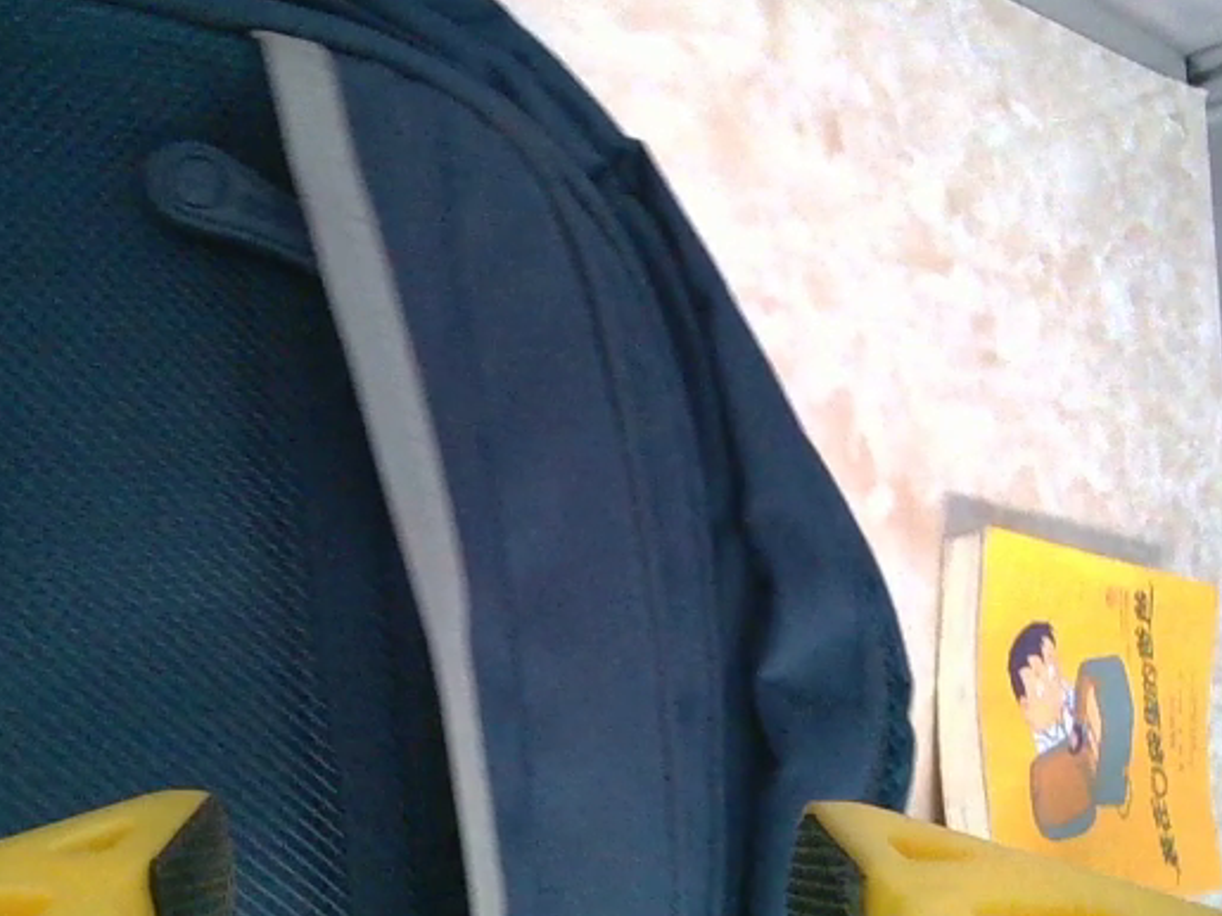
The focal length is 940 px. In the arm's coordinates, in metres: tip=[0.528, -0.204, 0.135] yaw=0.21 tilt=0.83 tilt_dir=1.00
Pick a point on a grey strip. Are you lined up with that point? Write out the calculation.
Grey strip: at (304, 74)
Where the gripper would land if lowered straight down: (156, 721)
Offset right in the image ≈ -0.004 m
Offset up in the image ≈ 0.102 m
Image right, in the arm's axes = (cos(yaw), sin(yaw)) = (cos(0.21), sin(0.21)) = (0.978, 0.208)
Image up, in the arm's axes = (-sin(yaw), cos(yaw)) = (-0.208, 0.978)
Move = offset right × image right + offset up × image up = -0.004 × (0.978, 0.208) + 0.102 × (-0.208, 0.978) = (-0.025, 0.099) m
Goal = tip + move = (0.528, -0.204) + (-0.025, 0.099) = (0.503, -0.105) m
Length of the move = √((-0.025)² + 0.099²) = 0.102 m
Lined up (within 0.02 m)? 0.102 ≥ 0.02, so no
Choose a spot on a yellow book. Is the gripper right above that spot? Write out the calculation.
Yellow book: at (1073, 651)
Where the gripper would land if lowered straight down: (156, 721)
Offset right in the image ≈ 0.357 m
Offset up in the image ≈ 0.005 m
Image right, in the arm's axes = (cos(yaw), sin(yaw)) = (cos(0.21), sin(0.21)) = (0.978, 0.208)
Image up, in the arm's axes = (-sin(yaw), cos(yaw)) = (-0.208, 0.978)
Move = offset right × image right + offset up × image up = 0.357 × (0.978, 0.208) + 0.005 × (-0.208, 0.978) = (0.348, 0.079) m
Goal = tip + move = (0.528, -0.204) + (0.348, 0.079) = (0.876, -0.125) m
Length of the move = √(0.348² + 0.079²) = 0.357 m
Lined up (within 0.02 m)? 0.357 ≥ 0.02, so no
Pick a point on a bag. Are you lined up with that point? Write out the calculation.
Bag: at (276, 418)
Where the gripper would land if lowered straight down: (156, 721)
Offset right in the image ≈ -0.001 m
Offset up in the image ≈ 0.052 m
Image right, in the arm's axes = (cos(yaw), sin(yaw)) = (cos(0.21), sin(0.21)) = (0.978, 0.208)
Image up, in the arm's axes = (-sin(yaw), cos(yaw)) = (-0.208, 0.978)
Move = offset right × image right + offset up × image up = -0.001 × (0.978, 0.208) + 0.052 × (-0.208, 0.978) = (-0.012, 0.051) m
Goal = tip + move = (0.528, -0.204) + (-0.012, 0.051) = (0.516, -0.153) m
Length of the move = √((-0.012)² + 0.051²) = 0.052 m
Lined up (within 0.02 m)? 0.052 ≥ 0.02, so no
